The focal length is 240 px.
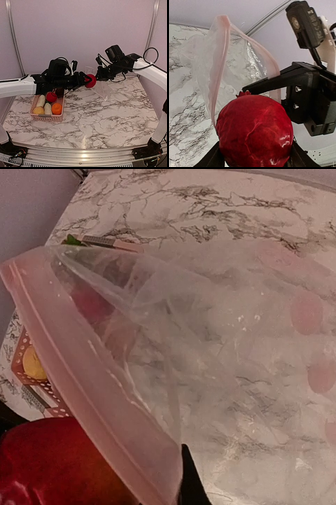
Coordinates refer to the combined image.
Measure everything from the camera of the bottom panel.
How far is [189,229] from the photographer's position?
0.393 meters

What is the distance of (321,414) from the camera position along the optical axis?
0.249 metres

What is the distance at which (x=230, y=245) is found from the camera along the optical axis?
1.164ft

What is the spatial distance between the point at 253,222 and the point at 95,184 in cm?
45.8

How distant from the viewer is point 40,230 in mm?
607

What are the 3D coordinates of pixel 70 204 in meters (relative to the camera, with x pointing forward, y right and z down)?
(0.573, -0.275, -0.371)

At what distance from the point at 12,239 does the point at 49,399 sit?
478 millimetres

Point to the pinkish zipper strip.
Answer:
(89,386)

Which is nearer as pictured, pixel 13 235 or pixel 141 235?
pixel 141 235

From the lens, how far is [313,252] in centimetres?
30.0

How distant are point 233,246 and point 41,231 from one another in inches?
22.69

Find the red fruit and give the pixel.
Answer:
(54, 463)

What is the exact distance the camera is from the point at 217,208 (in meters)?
0.380

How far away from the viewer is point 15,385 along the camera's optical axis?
0.517 metres

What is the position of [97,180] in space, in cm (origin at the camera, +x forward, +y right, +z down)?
(54.9, -19.5, -43.0)

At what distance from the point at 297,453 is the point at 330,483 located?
0.063 m

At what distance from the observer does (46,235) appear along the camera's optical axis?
0.630m

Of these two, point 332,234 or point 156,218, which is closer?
point 332,234

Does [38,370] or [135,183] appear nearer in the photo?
[38,370]
